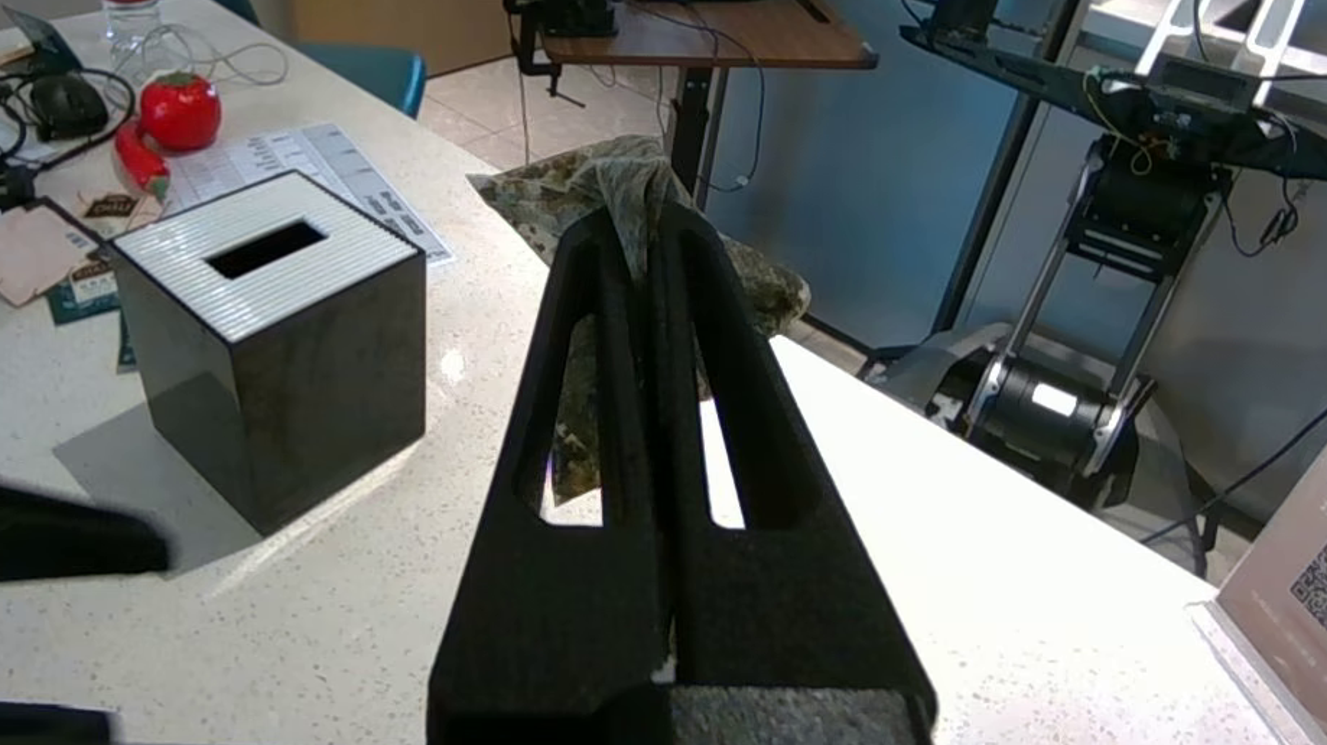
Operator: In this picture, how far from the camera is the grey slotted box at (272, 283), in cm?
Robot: Looks like 54 cm.
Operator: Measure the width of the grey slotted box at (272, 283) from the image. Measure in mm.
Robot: Around 199 mm across.
